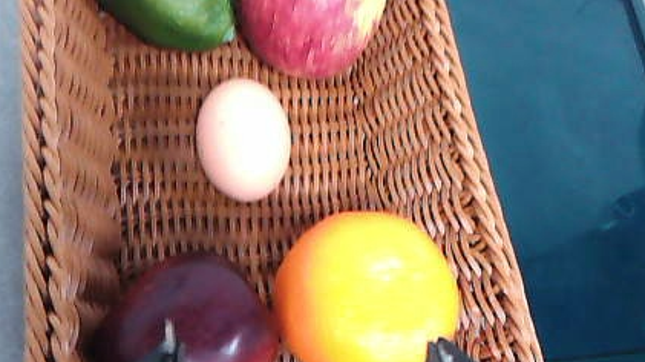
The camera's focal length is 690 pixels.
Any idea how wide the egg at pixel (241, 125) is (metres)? I'd estimate 0.042 metres.
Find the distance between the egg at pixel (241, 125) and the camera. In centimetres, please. About 30.9 centimetres.
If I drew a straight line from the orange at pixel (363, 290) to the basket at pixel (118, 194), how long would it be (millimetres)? It comes to 128 millimetres.
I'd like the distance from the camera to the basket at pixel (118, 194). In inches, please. Maybe 12.8 inches.
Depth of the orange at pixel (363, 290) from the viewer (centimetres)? The depth is 27.3 centimetres.
